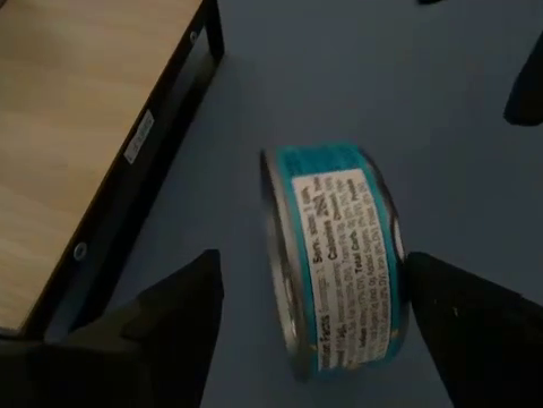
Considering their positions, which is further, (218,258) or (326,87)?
(326,87)

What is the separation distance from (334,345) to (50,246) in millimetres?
119

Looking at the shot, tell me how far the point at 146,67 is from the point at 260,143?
7.4 cm

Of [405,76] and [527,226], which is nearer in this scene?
[527,226]

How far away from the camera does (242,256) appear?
19.2cm

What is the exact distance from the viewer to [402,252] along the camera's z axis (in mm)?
106

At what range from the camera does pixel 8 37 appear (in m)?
0.207

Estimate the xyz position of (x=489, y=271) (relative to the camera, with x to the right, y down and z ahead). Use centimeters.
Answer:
(11.4, 3.5, 18.5)

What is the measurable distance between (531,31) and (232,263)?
277 mm

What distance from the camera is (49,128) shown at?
0.179 m

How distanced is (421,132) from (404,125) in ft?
0.037

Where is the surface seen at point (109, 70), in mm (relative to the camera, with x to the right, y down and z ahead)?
(-84, -69, 194)

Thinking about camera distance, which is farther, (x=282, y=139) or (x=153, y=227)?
(x=282, y=139)

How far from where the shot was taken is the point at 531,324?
63mm

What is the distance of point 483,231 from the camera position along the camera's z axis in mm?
195

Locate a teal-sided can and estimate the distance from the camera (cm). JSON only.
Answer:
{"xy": [336, 266], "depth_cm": 10.1}

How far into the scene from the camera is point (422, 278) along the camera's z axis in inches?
3.70

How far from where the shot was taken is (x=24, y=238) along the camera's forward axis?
153 mm
